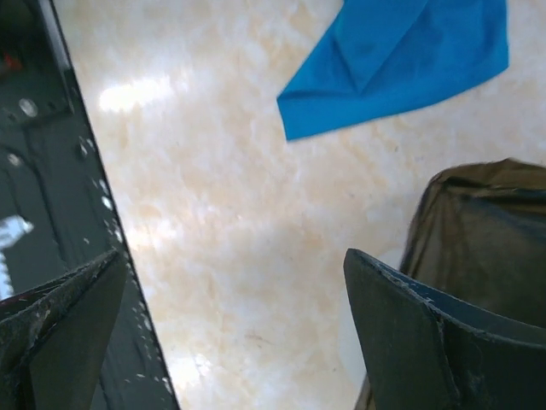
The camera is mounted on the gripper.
How far off is the surface at [163, 350] from whoever took this picture?
a. 352 millimetres b. 176 millimetres c. 704 millimetres
a
Q: distance between the surface at [212, 174] and the surface at [163, 350]?
a. 264 millimetres b. 386 millimetres c. 180 millimetres
c
Give me the range from the camera to the surface at [347, 98].
a. 633 millimetres b. 387 millimetres
b
the depth at the surface at [212, 174]?
a. 632 millimetres b. 1080 millimetres c. 370 millimetres
c
Work out how far the surface at [367, 230] is from the camera's viewpoint.
a. 384 millimetres b. 743 millimetres
a
Depth estimate for the surface at [237, 120], please.
a. 763 millimetres b. 92 millimetres c. 376 millimetres d. 186 millimetres
c
Can you measure the surface at [486, 122] to the surface at [237, 120]?
a. 264 millimetres b. 141 millimetres
a
How far apart are the surface at [219, 75] and the surface at [347, 98] in real space, point to point?
a. 134 millimetres b. 523 millimetres c. 265 millimetres d. 1033 millimetres
a
